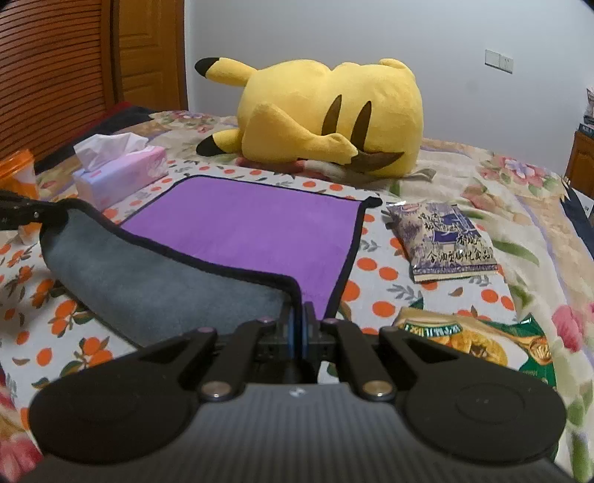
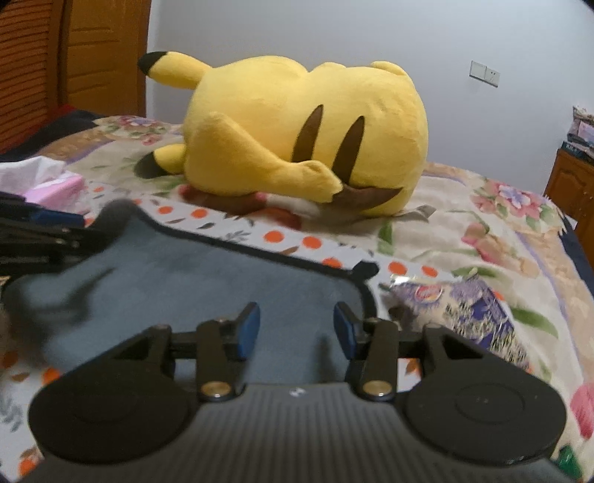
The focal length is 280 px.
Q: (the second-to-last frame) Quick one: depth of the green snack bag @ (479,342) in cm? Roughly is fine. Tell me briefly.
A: About 15 cm from the camera.
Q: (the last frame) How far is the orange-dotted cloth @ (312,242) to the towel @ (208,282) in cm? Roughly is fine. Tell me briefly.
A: Straight line: 13 cm.
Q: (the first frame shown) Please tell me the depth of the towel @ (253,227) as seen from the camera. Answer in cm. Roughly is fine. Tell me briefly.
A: About 32 cm from the camera.
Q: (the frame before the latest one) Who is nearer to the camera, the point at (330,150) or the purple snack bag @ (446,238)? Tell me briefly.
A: The purple snack bag @ (446,238) is closest.
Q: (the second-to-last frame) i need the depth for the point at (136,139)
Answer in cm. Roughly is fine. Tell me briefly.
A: Looks like 40 cm.
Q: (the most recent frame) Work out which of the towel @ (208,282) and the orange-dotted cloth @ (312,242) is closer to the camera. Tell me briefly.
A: The closer one is the towel.
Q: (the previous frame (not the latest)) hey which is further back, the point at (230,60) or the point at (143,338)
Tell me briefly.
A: The point at (230,60) is farther.
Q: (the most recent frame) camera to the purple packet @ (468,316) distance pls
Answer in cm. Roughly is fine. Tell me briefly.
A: The purple packet @ (468,316) sits about 19 cm away.
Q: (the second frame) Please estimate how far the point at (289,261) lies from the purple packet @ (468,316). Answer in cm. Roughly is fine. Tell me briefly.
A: ~17 cm
